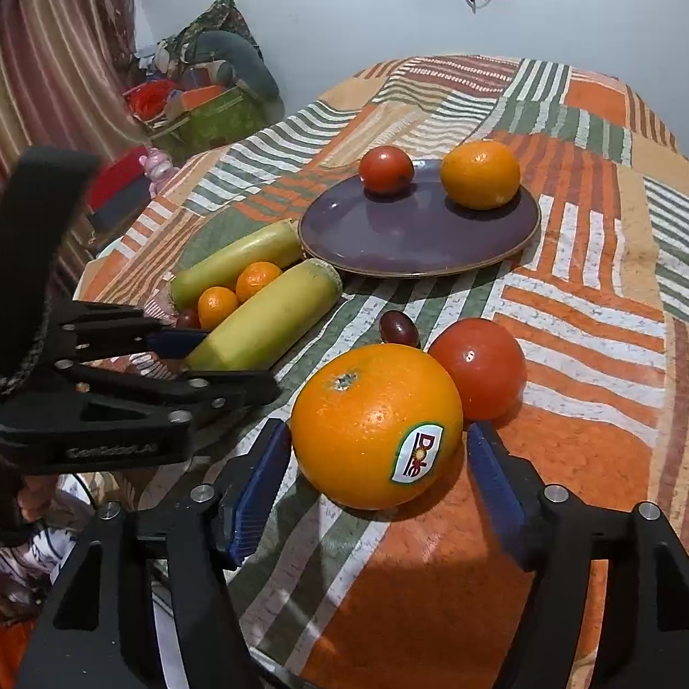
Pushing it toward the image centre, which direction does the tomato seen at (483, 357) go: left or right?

left

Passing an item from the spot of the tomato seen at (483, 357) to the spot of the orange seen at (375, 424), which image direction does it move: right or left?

left

